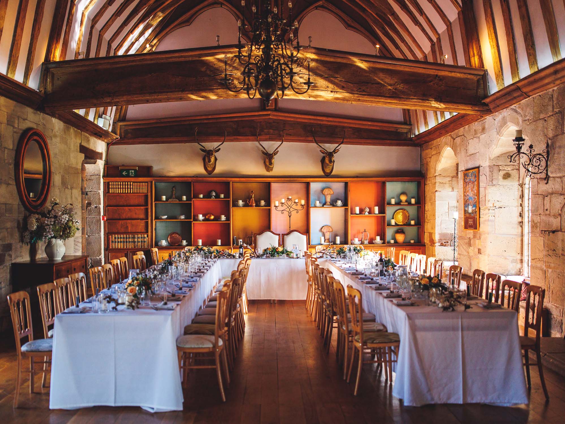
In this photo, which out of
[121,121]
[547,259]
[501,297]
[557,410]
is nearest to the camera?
[557,410]

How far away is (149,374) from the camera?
11.5 feet

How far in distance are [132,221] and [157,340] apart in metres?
6.93

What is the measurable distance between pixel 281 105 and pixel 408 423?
779cm

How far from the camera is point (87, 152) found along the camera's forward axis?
8.63m

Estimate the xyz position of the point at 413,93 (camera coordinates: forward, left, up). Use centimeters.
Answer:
(634, -201, 182)

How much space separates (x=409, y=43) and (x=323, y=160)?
325 centimetres

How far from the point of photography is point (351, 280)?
5.92 meters

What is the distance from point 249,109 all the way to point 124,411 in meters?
7.62

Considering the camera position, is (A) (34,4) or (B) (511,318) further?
(A) (34,4)

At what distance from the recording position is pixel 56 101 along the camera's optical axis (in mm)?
6194

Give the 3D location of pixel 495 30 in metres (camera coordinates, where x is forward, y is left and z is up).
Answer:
(5.98, -3.09, 2.63)

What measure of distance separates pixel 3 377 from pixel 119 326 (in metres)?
1.68

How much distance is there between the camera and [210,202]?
1032 centimetres

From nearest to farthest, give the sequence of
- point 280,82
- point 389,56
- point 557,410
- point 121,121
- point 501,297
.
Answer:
1. point 557,410
2. point 501,297
3. point 280,82
4. point 389,56
5. point 121,121

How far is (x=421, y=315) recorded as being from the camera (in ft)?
11.8

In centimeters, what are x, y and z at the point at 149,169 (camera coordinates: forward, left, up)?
(1002, 323, 103)

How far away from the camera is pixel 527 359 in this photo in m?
3.84

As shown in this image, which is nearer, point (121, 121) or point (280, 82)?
point (280, 82)

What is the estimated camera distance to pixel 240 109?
983 cm

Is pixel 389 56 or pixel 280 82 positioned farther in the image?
pixel 389 56

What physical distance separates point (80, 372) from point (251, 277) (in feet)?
14.9

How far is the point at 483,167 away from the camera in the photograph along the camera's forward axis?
7.14 metres
